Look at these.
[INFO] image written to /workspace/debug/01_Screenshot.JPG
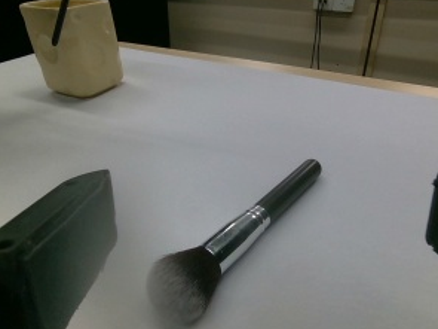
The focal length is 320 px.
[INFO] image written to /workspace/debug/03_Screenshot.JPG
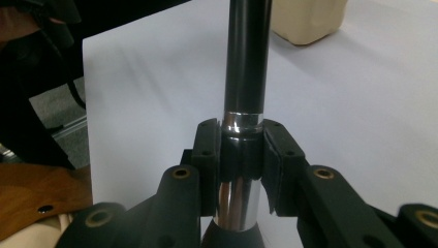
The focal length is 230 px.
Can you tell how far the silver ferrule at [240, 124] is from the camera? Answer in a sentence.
The depth is 8.1 cm.

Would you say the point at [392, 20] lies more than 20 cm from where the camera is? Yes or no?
Yes

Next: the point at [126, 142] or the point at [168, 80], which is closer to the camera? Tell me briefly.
The point at [126, 142], by the look of it.

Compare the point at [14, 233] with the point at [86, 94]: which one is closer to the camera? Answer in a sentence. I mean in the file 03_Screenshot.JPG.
That would be the point at [14, 233].

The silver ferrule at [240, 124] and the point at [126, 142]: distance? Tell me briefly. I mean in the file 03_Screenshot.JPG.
Best guess: 20.6 cm.

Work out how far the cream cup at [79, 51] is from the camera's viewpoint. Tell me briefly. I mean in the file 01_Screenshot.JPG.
Estimated at 39.1 cm.

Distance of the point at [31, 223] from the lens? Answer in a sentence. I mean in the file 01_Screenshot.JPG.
That's 6.4 cm.

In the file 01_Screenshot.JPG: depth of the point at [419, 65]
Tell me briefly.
131.1 cm or so.

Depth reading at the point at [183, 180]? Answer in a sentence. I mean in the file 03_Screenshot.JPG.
The point at [183, 180] sits about 6.7 cm away.

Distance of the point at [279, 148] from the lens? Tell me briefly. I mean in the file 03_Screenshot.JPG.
Approximately 7.7 cm.

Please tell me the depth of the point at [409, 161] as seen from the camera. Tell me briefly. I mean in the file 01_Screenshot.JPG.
Approximately 27.7 cm.

